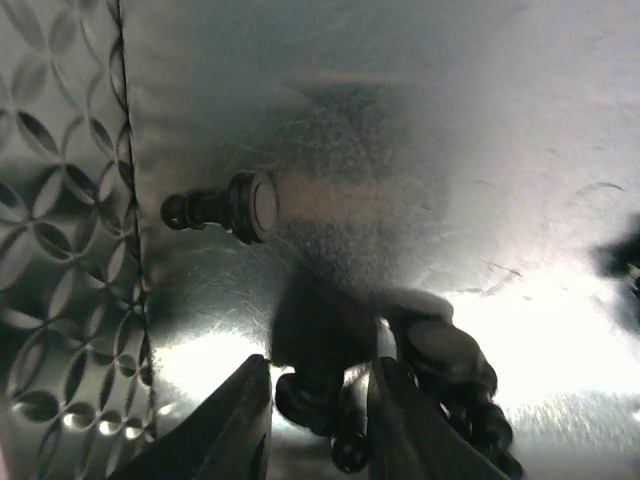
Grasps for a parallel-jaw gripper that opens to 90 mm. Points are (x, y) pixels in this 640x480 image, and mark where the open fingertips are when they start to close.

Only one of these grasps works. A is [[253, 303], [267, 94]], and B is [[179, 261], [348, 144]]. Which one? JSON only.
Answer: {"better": "A", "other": "slips"}

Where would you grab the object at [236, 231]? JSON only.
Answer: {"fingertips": [[209, 73], [268, 325]]}

